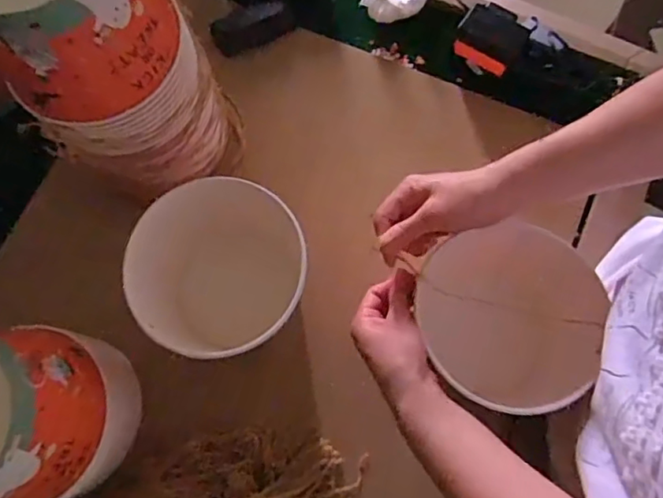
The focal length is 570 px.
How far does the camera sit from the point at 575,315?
50.4 cm

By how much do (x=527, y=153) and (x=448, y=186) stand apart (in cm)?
7.0

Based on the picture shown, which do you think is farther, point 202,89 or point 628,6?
point 628,6

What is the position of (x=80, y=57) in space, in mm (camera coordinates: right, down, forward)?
(-187, -143, 415)

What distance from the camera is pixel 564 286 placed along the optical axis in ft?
1.67

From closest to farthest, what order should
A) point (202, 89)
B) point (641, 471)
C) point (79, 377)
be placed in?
point (641, 471), point (79, 377), point (202, 89)

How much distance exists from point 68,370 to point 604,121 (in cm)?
48.7

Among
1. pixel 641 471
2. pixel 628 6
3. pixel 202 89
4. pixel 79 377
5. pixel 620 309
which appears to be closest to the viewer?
pixel 641 471

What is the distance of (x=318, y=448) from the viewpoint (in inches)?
23.51

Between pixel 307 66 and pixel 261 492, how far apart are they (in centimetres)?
49.3

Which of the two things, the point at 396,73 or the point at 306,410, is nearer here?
the point at 306,410

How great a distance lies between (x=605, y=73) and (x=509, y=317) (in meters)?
0.35

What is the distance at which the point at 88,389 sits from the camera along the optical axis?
50.4 cm

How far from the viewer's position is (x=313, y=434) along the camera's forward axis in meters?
0.60

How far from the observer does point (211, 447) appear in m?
0.59

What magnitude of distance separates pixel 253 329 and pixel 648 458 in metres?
0.38

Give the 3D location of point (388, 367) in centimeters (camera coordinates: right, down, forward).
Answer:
(4.7, 9.6, 48.2)

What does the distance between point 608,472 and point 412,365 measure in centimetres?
15.6

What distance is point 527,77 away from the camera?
67.2cm

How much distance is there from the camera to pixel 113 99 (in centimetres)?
46.6

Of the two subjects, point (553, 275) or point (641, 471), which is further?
point (553, 275)

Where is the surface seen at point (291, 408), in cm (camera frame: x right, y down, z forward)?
(-4.3, 16.6, 61.5)

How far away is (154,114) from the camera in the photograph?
51.8 centimetres
